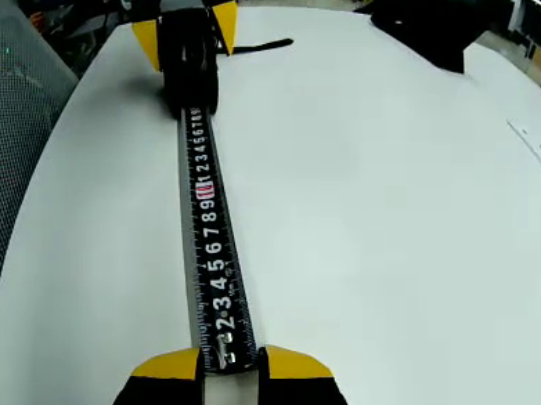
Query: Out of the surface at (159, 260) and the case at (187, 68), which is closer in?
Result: Closer: the surface at (159, 260)
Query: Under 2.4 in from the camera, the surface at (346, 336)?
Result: Nope
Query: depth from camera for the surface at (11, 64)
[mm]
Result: 205 mm, roughly.
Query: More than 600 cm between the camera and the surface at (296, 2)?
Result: Nope
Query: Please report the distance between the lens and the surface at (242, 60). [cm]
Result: I'd say 30.2 cm.
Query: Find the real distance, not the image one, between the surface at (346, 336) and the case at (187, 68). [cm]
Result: approx 21.9 cm
